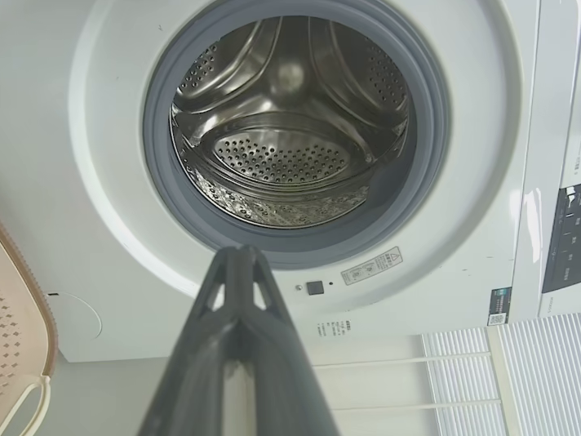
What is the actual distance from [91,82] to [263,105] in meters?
0.426

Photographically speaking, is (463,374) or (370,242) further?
(463,374)

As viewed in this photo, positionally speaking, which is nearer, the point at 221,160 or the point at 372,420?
the point at 221,160

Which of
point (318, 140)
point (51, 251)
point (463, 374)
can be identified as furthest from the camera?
point (463, 374)

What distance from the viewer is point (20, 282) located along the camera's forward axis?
0.458m

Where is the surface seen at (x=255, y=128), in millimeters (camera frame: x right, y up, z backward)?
(-74, 184, -830)

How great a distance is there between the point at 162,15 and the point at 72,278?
38.3 centimetres

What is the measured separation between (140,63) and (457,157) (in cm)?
36.5

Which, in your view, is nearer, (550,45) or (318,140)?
(550,45)

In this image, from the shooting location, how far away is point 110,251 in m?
0.523

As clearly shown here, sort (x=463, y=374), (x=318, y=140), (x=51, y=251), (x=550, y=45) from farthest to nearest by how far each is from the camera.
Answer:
(x=463, y=374), (x=318, y=140), (x=51, y=251), (x=550, y=45)

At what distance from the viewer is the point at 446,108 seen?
449 mm

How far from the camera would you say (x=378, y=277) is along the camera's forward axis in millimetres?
562

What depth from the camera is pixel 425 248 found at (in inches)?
21.00

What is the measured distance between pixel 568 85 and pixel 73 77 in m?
0.509

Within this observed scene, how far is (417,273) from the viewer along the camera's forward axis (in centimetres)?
54.4

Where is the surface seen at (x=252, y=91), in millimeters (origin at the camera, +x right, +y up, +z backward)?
(-78, 250, -802)

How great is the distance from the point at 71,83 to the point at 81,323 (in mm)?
384

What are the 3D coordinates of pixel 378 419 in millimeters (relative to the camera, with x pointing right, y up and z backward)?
(397, -922, -1835)

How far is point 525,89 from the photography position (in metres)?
0.425

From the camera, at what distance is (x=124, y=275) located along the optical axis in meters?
0.545

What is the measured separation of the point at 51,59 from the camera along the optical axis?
39.8cm

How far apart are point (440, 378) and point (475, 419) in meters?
0.200
